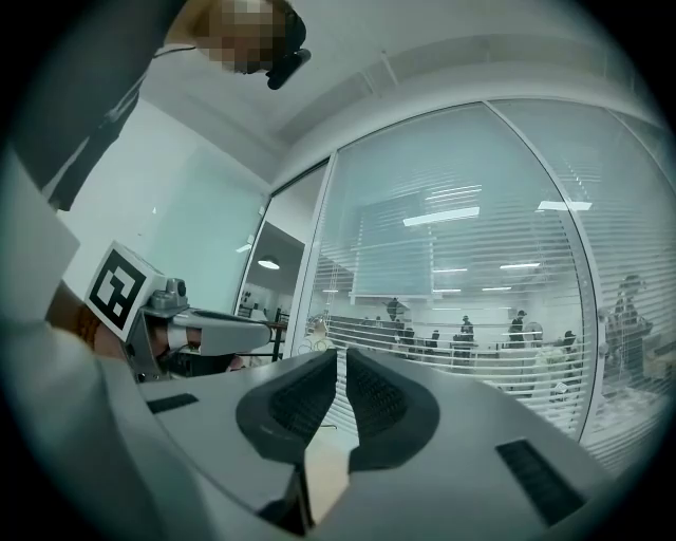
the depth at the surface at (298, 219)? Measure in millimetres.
2026 millimetres

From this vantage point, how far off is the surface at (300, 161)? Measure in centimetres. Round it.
139 centimetres

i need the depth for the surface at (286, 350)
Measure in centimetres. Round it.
69 centimetres

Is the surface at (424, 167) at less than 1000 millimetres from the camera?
yes

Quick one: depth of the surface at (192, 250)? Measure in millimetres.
1046 millimetres

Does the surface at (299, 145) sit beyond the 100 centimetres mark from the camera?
yes

